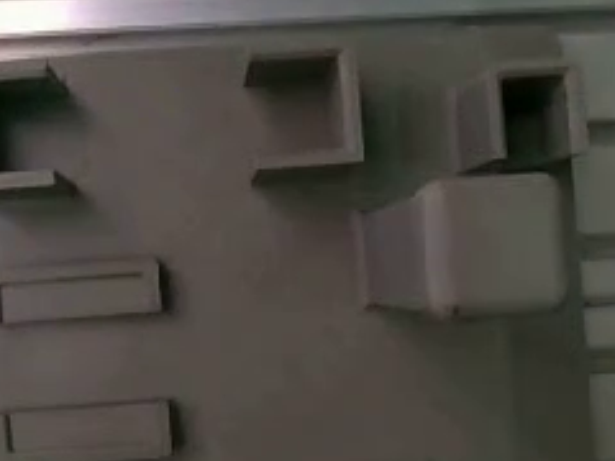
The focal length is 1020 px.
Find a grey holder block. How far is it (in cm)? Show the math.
Location: (467, 249)
Edge pixels: (457, 180), (467, 315)
Apparent size = sqrt((467 - 457)**2 + (315 - 180)**2) = 135 px
Actual size ~ 2.8 cm
Distance from the camera = focal length * actual size / apparent size = 1020 * 2.8 / 135 = 21.2 cm
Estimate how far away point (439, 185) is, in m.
0.209
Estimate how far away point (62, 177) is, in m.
0.322
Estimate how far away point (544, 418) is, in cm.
34.7
